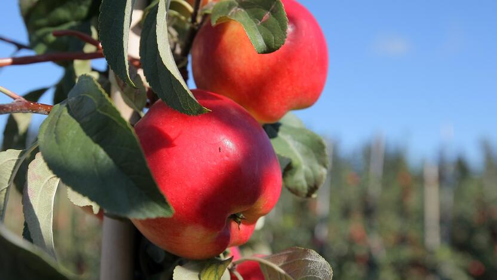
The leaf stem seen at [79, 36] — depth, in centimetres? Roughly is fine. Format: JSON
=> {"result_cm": 43}
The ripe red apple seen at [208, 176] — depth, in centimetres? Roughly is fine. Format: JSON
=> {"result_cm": 34}
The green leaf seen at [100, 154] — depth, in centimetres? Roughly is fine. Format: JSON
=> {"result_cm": 28}
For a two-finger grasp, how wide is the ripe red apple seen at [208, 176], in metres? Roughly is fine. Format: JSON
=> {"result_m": 0.08}
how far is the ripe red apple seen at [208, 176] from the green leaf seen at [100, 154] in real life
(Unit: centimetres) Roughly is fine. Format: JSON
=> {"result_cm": 7}
